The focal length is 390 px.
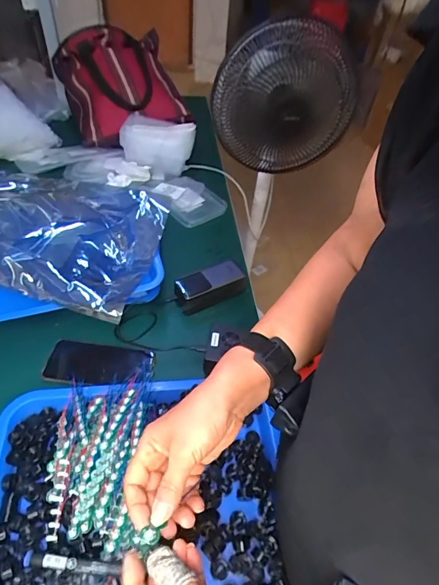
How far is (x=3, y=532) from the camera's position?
1.484ft

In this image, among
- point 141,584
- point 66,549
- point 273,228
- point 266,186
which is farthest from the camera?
point 273,228

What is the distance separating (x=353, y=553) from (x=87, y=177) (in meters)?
0.867

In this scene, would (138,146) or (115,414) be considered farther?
(138,146)

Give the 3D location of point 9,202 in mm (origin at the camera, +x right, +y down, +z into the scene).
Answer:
(-368, -158, 687)

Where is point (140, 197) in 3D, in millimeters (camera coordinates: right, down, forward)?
(-145, -174, 717)

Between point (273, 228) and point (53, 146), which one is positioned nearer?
point (53, 146)

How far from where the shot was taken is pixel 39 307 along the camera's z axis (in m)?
0.617

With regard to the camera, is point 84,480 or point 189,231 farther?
point 189,231

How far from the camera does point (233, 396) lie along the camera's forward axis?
1.165 feet

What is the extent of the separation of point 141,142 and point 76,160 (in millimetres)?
153

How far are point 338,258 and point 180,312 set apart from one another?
387mm

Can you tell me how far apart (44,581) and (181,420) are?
277mm

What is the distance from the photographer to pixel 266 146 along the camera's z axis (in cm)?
81.9

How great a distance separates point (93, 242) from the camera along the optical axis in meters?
0.691

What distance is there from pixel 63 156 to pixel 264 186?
50.4cm

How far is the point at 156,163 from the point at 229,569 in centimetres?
78.5

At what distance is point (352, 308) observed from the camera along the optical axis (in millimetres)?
299

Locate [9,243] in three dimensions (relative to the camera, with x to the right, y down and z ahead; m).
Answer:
(-0.343, -0.080, 0.640)

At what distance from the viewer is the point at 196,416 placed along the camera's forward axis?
345 mm

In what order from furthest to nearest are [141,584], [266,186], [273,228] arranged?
[273,228]
[266,186]
[141,584]

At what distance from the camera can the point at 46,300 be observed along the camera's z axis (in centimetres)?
62.9

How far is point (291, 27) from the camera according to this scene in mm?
733
